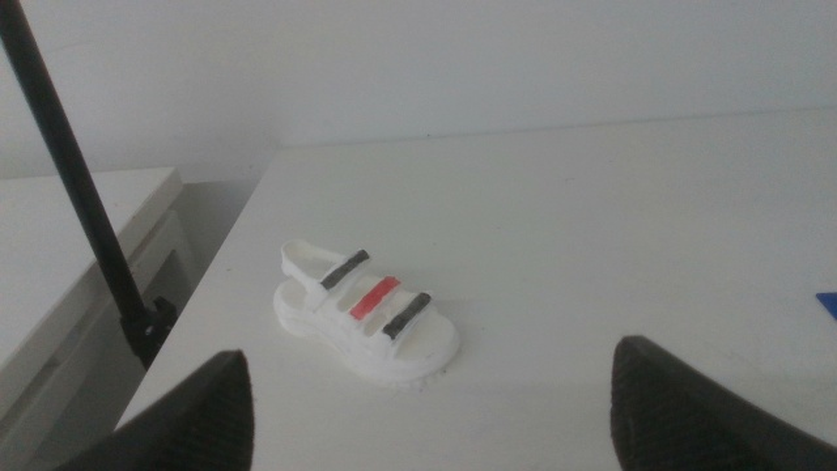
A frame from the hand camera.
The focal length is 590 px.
Q1. which way to nudge the arm for the shoe at pixel (369, 314), left or right
A1. left

Q2. What is the projected distance from the fingertips to the shoe at pixel (369, 314) along the approach direction?
A2. 20.0 cm

